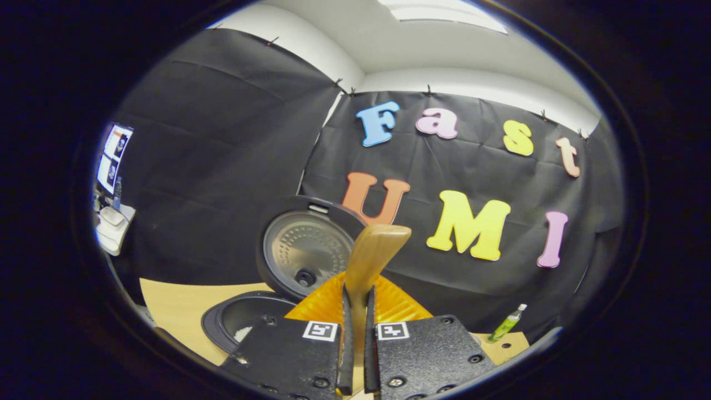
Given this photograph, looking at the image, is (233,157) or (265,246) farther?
(233,157)

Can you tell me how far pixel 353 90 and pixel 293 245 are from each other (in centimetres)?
141.2

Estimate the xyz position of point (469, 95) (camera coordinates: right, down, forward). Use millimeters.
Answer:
(811, -867, 862)

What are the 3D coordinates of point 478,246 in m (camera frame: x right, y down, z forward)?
(0.526, 0.216, 0.621)

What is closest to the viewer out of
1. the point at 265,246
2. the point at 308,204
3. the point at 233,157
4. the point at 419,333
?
the point at 419,333

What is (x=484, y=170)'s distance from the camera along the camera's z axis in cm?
68.5

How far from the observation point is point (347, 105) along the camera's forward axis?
111.3 cm

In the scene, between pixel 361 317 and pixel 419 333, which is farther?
pixel 361 317

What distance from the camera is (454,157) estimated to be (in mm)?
765

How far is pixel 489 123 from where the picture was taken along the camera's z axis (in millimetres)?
704

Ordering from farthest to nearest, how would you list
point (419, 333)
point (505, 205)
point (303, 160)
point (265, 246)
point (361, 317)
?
point (303, 160) > point (505, 205) > point (265, 246) > point (361, 317) > point (419, 333)

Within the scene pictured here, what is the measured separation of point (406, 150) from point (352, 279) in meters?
0.887

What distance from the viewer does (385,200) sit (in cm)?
83.4

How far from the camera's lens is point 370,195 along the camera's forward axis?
0.862m

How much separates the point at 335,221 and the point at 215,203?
78.2 centimetres

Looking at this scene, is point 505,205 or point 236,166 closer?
point 505,205

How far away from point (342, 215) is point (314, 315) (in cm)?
20.2

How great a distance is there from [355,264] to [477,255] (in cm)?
75.5

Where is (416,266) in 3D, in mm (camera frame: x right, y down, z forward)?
(258, 310, 699)

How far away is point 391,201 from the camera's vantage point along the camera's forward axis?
32.08 inches

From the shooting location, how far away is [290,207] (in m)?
0.285

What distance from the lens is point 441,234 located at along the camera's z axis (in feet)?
2.312

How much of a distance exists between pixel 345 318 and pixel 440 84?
174.6 cm
